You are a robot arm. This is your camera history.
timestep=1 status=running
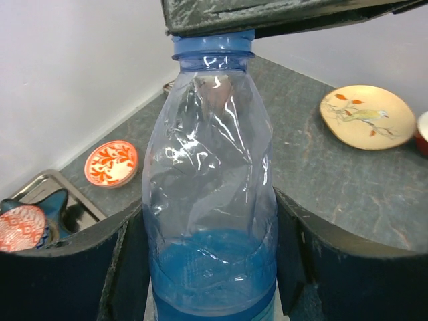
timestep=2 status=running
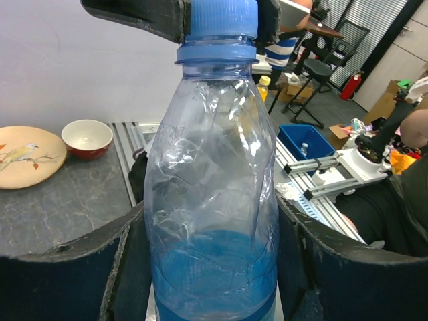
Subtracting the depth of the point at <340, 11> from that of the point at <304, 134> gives -180 centimeters.
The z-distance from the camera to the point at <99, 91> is 71 centimeters.
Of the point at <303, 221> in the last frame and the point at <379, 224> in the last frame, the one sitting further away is the point at <379, 224> in the last frame.
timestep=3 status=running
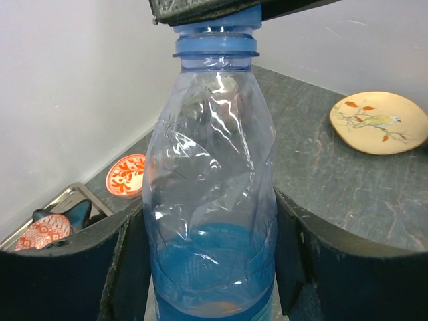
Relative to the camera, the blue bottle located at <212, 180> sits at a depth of 9 centimeters.
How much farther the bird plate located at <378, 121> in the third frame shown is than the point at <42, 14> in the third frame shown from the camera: 11 centimeters.
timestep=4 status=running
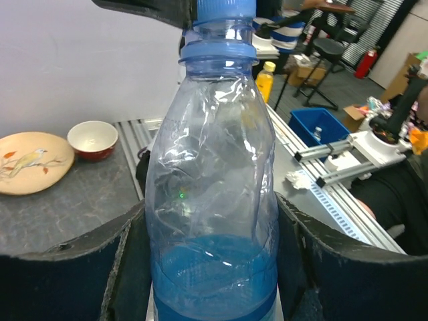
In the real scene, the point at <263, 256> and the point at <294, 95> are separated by 296 centimeters, point to point.
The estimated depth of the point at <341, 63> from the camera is 401 centimeters.
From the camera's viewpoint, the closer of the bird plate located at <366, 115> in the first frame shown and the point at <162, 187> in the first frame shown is the point at <162, 187> in the first frame shown.
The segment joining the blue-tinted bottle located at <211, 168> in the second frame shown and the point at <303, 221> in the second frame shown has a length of 4 centimeters.
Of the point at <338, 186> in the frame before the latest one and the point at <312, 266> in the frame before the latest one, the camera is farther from the point at <338, 186> in the frame before the latest one.
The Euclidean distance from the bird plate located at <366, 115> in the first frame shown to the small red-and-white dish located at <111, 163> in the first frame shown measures 61 centimeters.
